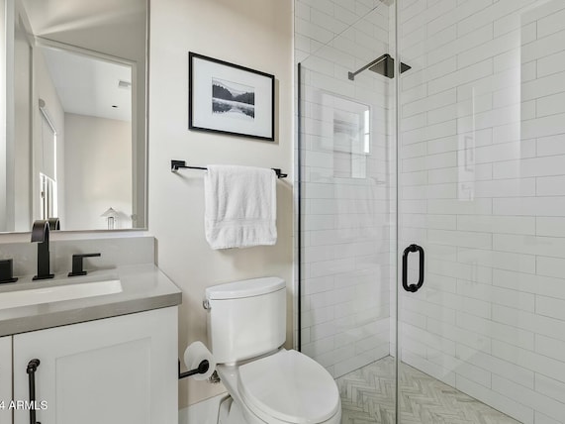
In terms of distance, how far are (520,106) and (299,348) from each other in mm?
1774

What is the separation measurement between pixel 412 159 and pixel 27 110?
182 cm

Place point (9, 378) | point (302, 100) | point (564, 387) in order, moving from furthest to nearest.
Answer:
point (302, 100) → point (564, 387) → point (9, 378)

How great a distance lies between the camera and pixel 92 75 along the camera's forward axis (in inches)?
51.6

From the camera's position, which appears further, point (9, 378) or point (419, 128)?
point (419, 128)

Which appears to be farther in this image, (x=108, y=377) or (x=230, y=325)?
(x=230, y=325)

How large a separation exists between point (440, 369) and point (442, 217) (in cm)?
89

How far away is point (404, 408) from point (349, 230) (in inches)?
39.0

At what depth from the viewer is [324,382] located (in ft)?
3.86

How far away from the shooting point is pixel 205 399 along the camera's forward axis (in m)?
1.51

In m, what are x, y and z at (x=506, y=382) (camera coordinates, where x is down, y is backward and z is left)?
(0.85, -1.44, -1.12)

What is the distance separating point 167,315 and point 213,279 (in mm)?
615

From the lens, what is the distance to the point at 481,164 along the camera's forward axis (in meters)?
1.48

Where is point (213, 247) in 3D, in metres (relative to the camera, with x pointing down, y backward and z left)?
(0.17, -1.42, 0.33)

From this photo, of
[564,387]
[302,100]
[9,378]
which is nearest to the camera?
[9,378]

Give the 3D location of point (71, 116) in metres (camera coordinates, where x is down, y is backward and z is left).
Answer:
(-0.40, -1.29, 0.89)

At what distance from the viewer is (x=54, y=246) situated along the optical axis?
1220 mm

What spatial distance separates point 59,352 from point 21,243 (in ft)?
2.00

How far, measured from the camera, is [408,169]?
1.67 meters

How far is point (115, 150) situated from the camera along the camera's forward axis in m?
1.34

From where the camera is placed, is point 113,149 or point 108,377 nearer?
point 108,377

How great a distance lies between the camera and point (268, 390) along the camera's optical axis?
3.69 feet

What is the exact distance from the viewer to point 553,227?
4.10 ft
